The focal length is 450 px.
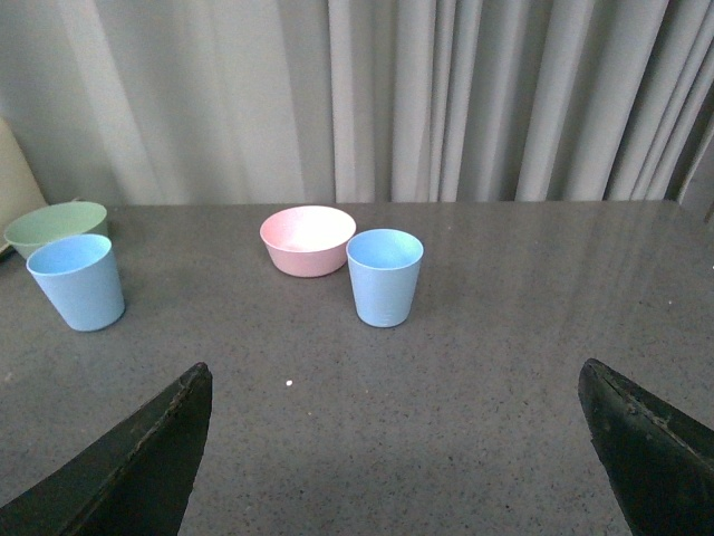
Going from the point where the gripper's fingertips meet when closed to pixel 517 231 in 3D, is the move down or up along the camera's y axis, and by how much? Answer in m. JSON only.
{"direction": "up", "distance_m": 0.082}

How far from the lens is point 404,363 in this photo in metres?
0.422

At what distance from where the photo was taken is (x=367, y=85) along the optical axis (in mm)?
622

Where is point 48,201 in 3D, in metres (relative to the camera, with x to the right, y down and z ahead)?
(-0.521, -0.121, 0.743)

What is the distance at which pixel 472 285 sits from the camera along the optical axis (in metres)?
0.526

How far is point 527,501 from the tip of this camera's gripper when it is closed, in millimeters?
273

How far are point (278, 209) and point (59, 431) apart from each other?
0.431 metres

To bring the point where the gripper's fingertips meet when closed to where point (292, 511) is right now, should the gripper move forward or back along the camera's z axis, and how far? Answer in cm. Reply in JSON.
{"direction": "forward", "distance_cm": 20.5}

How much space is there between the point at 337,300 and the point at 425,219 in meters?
0.236

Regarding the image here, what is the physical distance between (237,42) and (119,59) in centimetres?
16.4

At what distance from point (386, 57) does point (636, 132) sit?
1.249 feet

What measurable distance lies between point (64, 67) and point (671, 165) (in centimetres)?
89.7

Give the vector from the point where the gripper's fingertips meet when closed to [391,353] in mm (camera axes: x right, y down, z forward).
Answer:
(25, 55, 332)

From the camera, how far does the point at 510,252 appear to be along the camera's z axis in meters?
0.586

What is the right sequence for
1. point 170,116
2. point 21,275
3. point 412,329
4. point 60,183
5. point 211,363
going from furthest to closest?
point 60,183
point 170,116
point 21,275
point 412,329
point 211,363

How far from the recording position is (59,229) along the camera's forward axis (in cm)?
62.5

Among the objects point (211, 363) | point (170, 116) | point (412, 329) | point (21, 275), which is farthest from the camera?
point (170, 116)

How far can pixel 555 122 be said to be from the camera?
2.100 feet

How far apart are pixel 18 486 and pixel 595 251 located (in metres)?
0.650

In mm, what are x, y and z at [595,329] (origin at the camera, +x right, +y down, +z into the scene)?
(246, 59, 457)

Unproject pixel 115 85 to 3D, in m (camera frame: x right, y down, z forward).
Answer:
(-0.341, -0.265, 0.621)

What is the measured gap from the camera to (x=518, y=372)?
0.409 metres

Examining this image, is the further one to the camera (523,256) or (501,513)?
(523,256)

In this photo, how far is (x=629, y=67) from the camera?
1.916 ft

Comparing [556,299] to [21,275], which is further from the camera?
[21,275]

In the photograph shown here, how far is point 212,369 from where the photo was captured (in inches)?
16.45

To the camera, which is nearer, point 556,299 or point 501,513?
point 501,513
